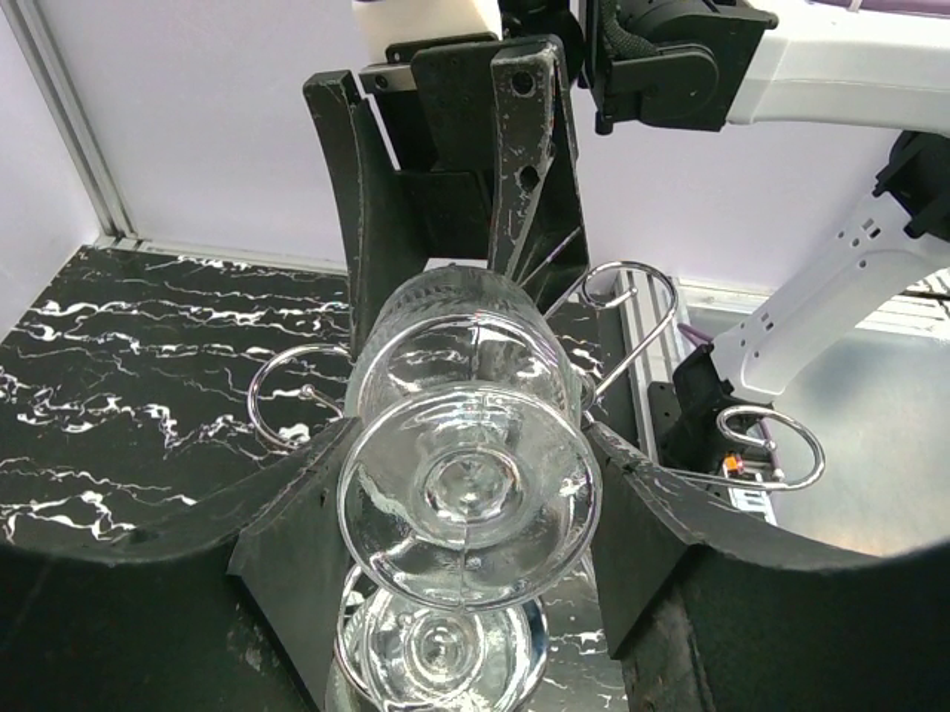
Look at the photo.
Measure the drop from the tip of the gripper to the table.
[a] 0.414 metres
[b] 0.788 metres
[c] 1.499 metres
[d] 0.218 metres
a
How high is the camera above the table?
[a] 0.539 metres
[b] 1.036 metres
a
